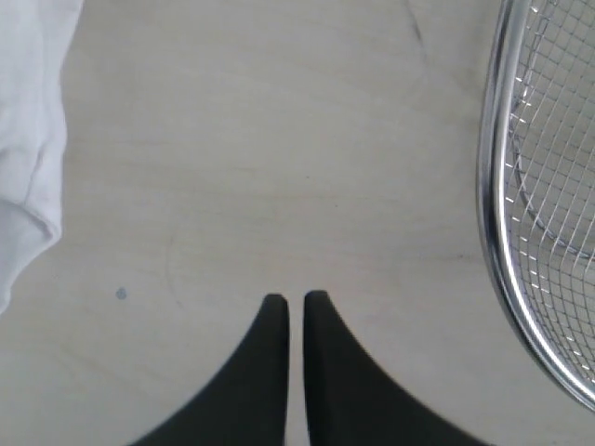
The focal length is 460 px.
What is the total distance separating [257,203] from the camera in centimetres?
18.9

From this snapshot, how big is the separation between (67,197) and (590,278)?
22.7 centimetres

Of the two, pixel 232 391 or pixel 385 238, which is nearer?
pixel 232 391

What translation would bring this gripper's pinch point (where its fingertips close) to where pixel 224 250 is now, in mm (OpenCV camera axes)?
(-29, -13, 71)

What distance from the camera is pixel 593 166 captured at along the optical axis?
7.83 inches

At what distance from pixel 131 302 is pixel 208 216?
0.158ft

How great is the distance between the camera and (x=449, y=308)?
0.206 meters

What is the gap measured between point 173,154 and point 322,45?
73mm

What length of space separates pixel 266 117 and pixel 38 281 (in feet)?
0.367

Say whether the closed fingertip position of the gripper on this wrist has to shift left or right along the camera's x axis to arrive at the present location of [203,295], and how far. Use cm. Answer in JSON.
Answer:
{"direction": "left", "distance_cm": 3.9}

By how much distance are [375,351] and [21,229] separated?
154mm

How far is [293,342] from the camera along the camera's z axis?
0.340 ft

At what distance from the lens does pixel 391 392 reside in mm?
73

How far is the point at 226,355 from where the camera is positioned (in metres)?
0.199

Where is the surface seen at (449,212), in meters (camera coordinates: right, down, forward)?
(0.066, 0.004, 0.198)

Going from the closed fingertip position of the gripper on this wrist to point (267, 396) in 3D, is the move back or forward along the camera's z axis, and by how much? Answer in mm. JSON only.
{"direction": "back", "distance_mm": 49}

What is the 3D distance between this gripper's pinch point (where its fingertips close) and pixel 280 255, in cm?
7.4

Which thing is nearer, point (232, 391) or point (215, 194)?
point (232, 391)

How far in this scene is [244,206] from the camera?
0.619 ft

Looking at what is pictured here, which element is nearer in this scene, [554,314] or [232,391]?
[232,391]

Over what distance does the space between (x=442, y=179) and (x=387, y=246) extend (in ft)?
0.121

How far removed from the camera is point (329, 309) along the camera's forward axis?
0.104m

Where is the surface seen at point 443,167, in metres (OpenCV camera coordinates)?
(0.063, -0.015, 0.195)

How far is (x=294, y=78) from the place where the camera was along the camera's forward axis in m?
0.182

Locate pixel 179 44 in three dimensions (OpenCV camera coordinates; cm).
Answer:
(-4.4, -6.1, 17.6)
